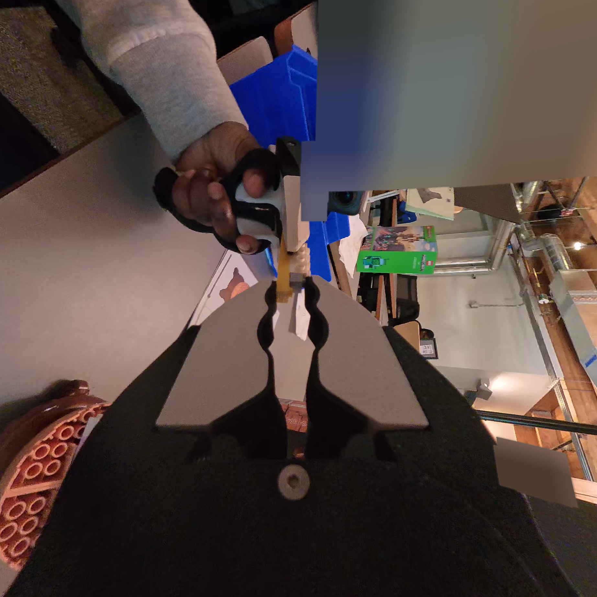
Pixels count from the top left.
Prompt: Let me know whether the spot at pixel [114, 404] is farther from the camera than 20 centimeters.
Response: No

Prompt: Guess how far the spot at pixel [206, 147] is from the lens. Answer in centimeters.
Response: 21.9 centimeters

Prompt: Estimate how far the spot at pixel [409, 215] lies from the spot at pixel [185, 129] in the physical scene. Answer in centimeters.
Response: 519.8 centimeters

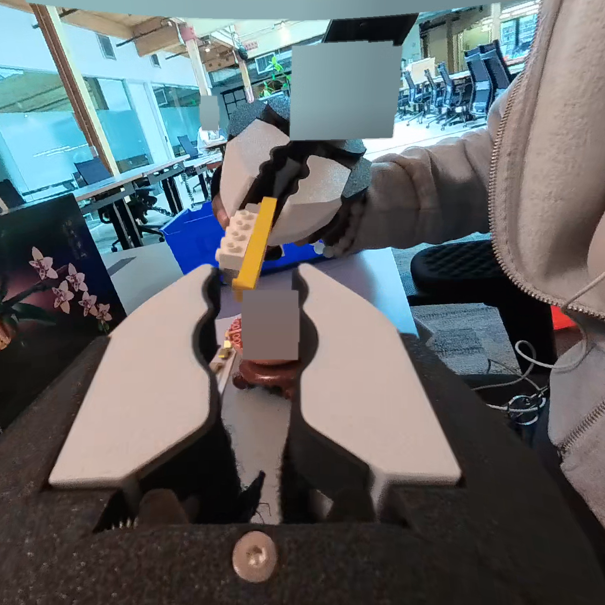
Prompt: Let me know whether the spot at pixel [153, 253] is farther from the camera than 100 centimeters.
Response: No

Prompt: Guess how far the spot at pixel [86, 177] is from the lens. Answer in centimeters.
Response: 351.6 centimeters

Prompt: Estimate how far the spot at pixel [427, 157] lies from the spot at pixel [159, 355] in the physical scene. Answer in centimeters.
Response: 35.9 centimeters

